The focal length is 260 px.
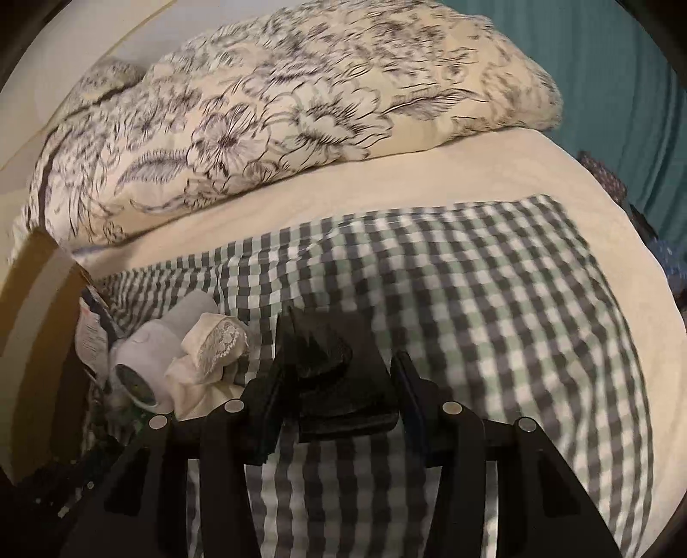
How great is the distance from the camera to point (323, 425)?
98mm

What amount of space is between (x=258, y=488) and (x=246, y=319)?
118 millimetres

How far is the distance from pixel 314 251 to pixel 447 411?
148mm

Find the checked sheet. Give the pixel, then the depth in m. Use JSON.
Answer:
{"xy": [494, 322], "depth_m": 0.138}

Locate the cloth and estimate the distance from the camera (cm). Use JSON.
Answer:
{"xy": [215, 348], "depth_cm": 11.5}

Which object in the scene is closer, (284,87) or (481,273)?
(481,273)

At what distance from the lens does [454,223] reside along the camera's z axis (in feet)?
0.617

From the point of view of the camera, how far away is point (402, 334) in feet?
0.484

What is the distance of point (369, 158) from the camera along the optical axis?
0.935ft

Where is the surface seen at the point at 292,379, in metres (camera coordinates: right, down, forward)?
(-0.020, 0.036, 0.101)

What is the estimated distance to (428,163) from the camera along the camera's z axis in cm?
26.2

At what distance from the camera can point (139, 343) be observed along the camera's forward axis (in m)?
0.112

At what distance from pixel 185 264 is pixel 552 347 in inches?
12.73

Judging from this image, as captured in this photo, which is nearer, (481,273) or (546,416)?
(546,416)

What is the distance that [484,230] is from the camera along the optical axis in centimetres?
17.9

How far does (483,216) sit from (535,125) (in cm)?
30.4

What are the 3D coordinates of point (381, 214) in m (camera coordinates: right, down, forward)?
(0.030, -0.057, 0.199)

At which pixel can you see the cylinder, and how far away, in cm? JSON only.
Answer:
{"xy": [142, 365], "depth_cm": 10.6}

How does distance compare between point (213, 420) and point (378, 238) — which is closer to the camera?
point (213, 420)

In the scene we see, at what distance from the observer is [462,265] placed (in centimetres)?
16.6
